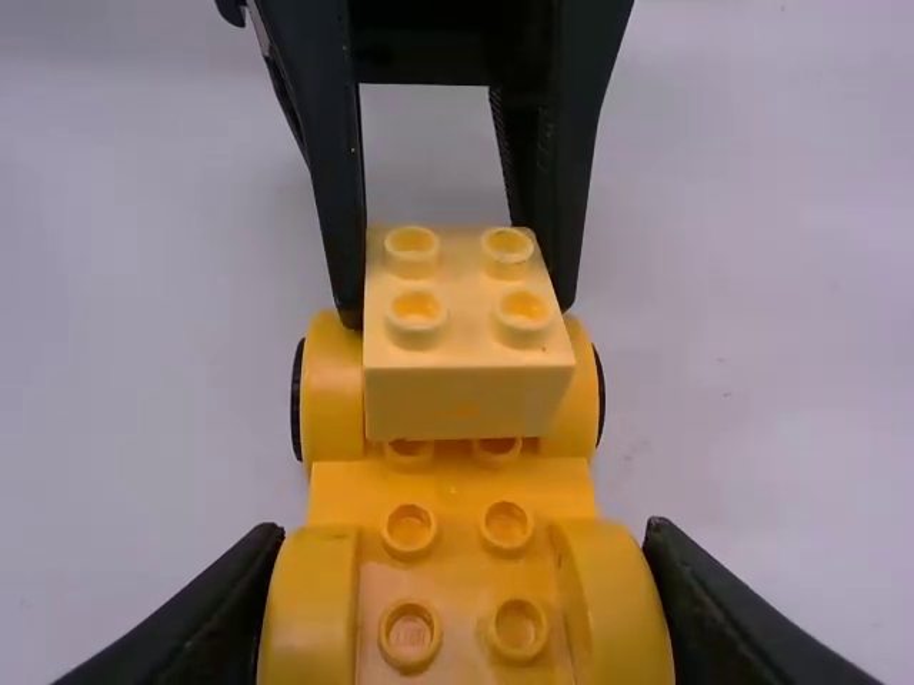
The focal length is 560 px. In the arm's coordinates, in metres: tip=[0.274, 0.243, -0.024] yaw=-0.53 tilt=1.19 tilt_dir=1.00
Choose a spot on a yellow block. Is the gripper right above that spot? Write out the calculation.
Yellow block: pixel (467, 356)
Going straight down, the gripper lands at: (462, 554)
Error right in the image ≈ -0.001 m
Error up in the image ≈ 0.019 m
Image right, in the arm's axes = (cos(yaw), sin(yaw)) = (cos(-0.53), sin(-0.53)) = (0.863, -0.506)
Image up, in the arm's axes = (-sin(yaw), cos(yaw)) = (0.506, 0.863)
Move = error right * image right + error up * image up = -0.001 * (0.863, -0.506) + 0.019 * (0.506, 0.863) = (0.009, 0.017) m
Goal = tip + move = (0.274, 0.243) + (0.009, 0.017) = (0.283, 0.260) m
Length of the move = sqrt(0.009^2 + 0.017^2) = 0.019 m
Lined up (within 0.02 m)? 0.019 < 0.02, so yes
